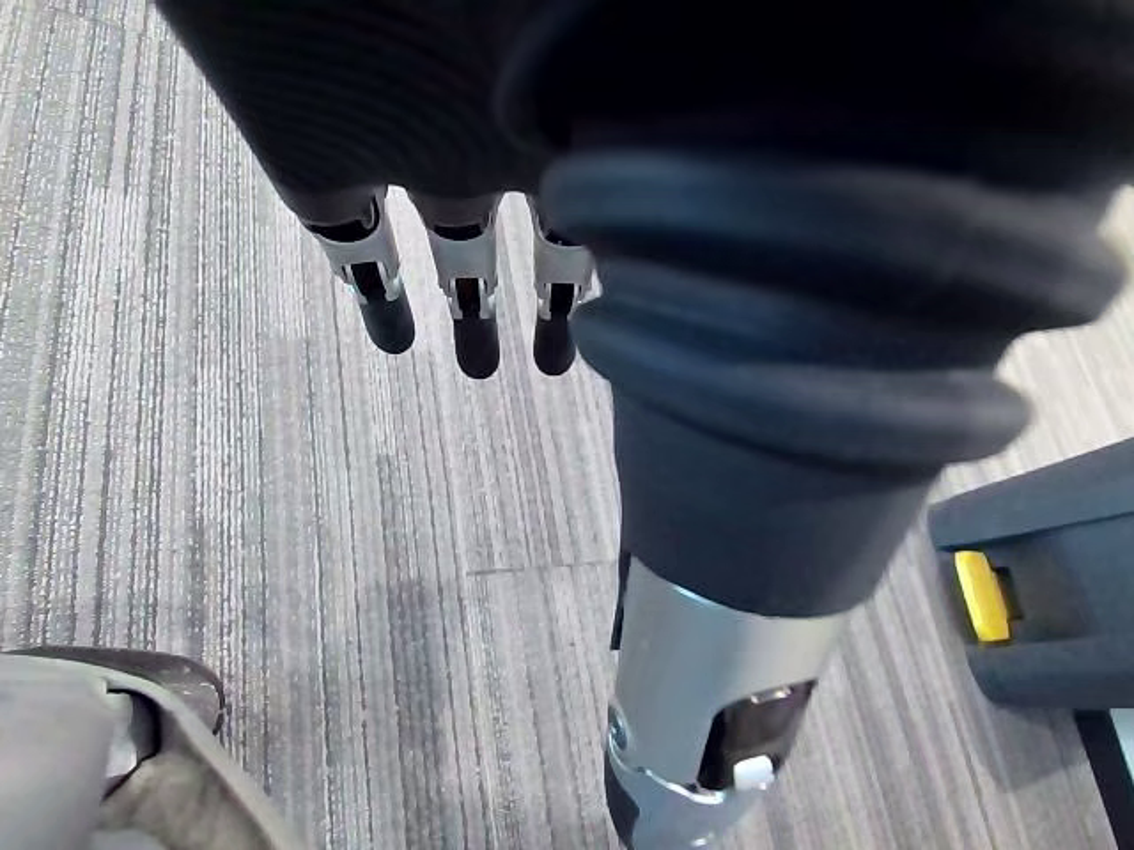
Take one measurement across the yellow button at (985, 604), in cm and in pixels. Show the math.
Actual size ≈ 10.8 cm
Endpoints: (970, 552), (996, 640)
Apparent size = √((996 - 970)² + (640 - 552)²) = 92 px
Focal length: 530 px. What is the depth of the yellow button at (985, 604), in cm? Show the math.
Depth = focal length × actual size / apparent size = 530 × 10.8 / 92 = 62.2 cm
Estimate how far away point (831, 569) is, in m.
0.065
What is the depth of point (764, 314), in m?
0.054
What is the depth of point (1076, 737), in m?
0.741
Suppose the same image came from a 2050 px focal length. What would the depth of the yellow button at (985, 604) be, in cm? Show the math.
Depth = focal length × actual size / apparent size = 2050 × 10.8 / 92 = 240.7 cm
